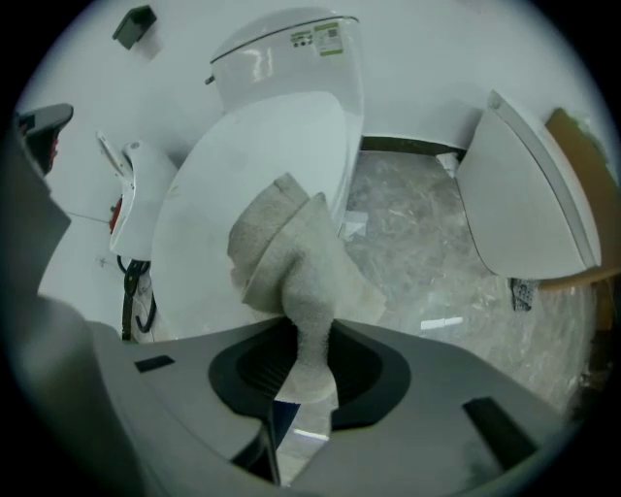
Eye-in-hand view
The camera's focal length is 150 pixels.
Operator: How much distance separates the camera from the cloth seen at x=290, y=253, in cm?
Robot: 9.5 cm.
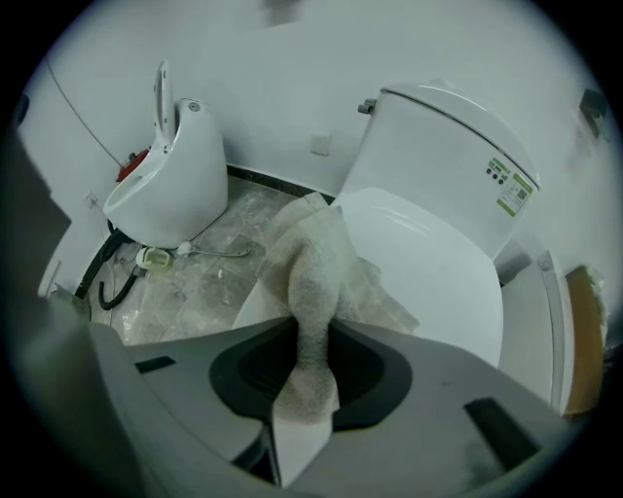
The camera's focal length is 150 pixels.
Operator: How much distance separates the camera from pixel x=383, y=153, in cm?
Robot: 24.7 cm.
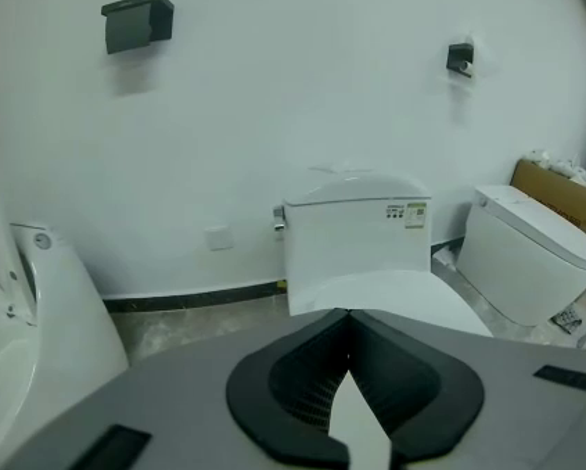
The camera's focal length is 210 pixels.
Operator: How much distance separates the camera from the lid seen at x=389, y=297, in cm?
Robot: 40.5 cm.
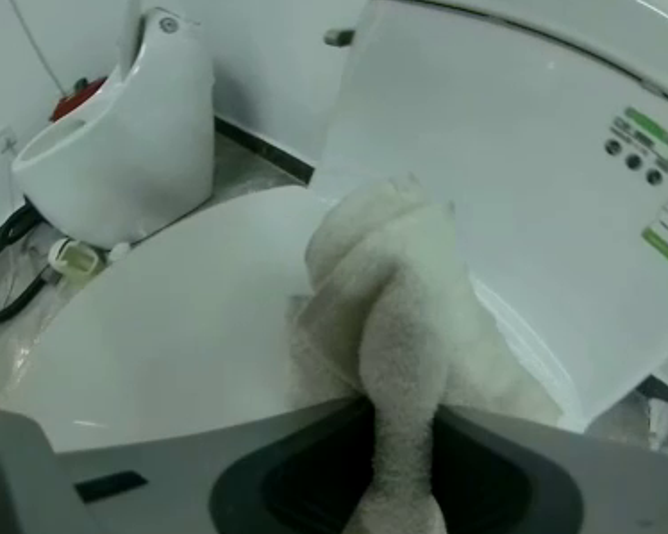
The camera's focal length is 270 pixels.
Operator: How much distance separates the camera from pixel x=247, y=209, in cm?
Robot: 22.3 cm.
